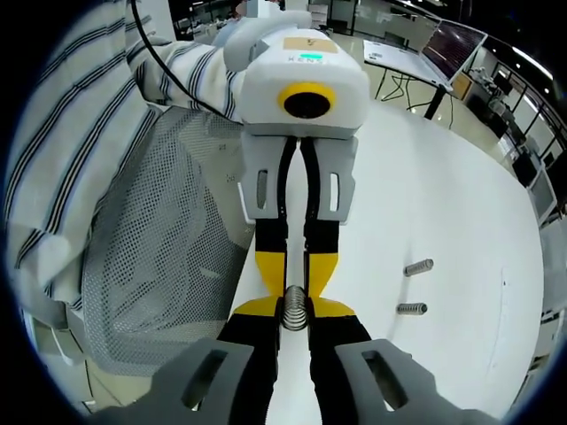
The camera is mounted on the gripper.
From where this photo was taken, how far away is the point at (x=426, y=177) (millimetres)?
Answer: 315
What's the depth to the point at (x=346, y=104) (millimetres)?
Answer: 80
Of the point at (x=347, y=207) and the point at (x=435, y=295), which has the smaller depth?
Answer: point at (x=347, y=207)
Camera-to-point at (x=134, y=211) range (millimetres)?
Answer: 147
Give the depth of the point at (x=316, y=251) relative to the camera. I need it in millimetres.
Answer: 126
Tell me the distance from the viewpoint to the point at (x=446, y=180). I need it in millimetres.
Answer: 315
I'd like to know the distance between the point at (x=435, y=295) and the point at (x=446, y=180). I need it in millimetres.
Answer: 265
